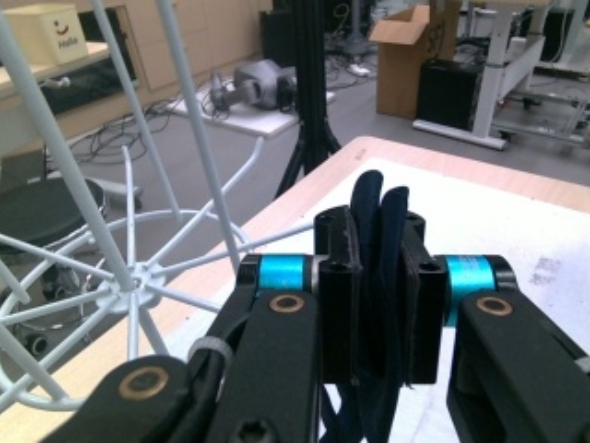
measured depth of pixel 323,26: 132 centimeters
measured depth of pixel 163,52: 266 centimeters
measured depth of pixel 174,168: 204 centimeters
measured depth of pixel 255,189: 183 centimeters
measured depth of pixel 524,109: 224 centimeters
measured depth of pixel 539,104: 229 centimeters
